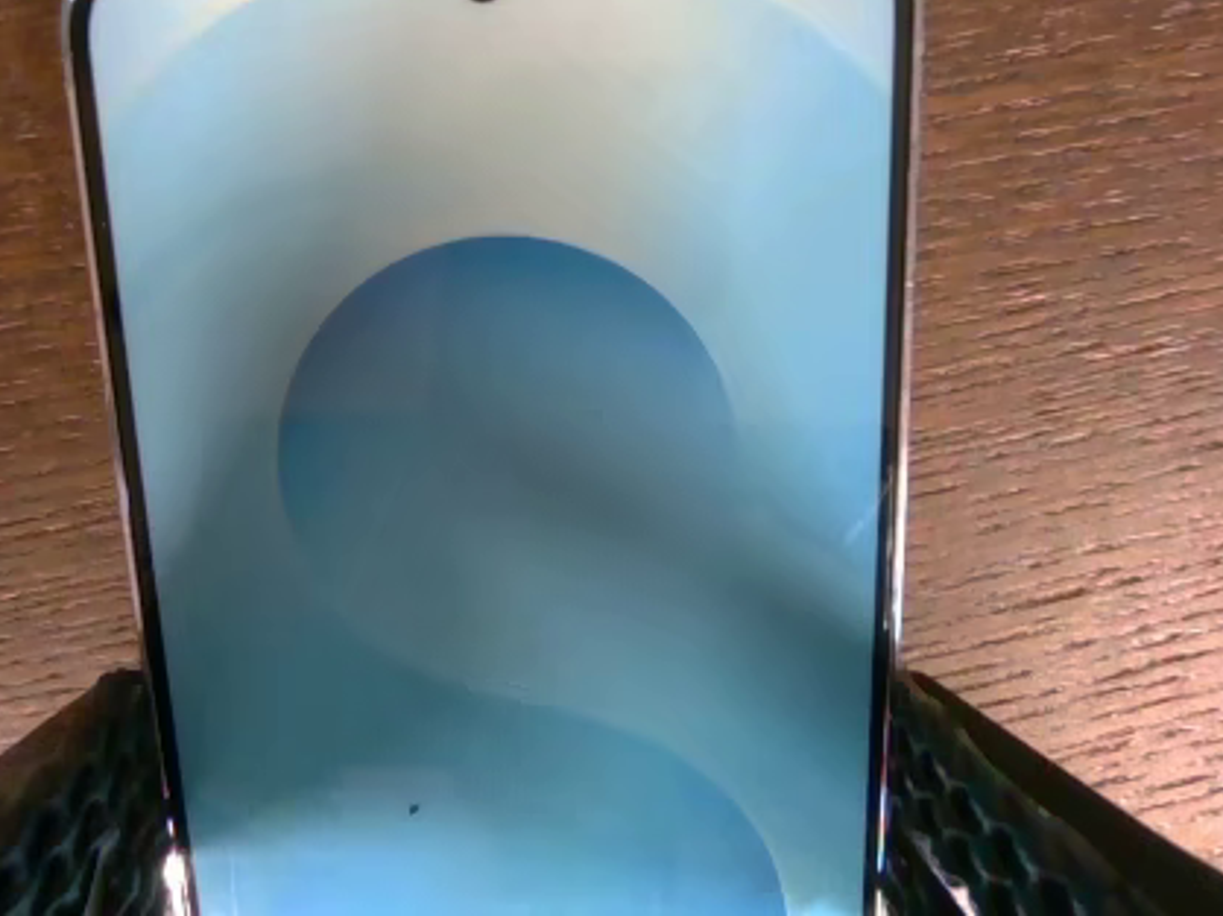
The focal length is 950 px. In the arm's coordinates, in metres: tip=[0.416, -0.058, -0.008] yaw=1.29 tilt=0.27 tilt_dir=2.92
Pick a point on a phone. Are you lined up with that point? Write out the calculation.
Phone: at (501, 139)
Going straight down, the gripper lands at: (522, 727)
Offset right in the image ≈ -0.002 m
Offset up in the image ≈ 0.057 m
Image right, in the arm's axes = (cos(yaw), sin(yaw)) = (cos(1.29), sin(1.29)) = (0.277, 0.961)
Image up, in the arm's axes = (-sin(yaw), cos(yaw)) = (-0.961, 0.277)
Move = offset right × image right + offset up × image up = -0.002 × (0.277, 0.961) + 0.057 × (-0.961, 0.277) = (-0.055, 0.014) m
Target = tip + move = (0.416, -0.058) + (-0.055, 0.014) = (0.361, -0.044) m
Distance to move = √((-0.055)² + 0.014²) = 0.057 m
Lined up (within 0.02 m)? 0.057 ≥ 0.02, so no
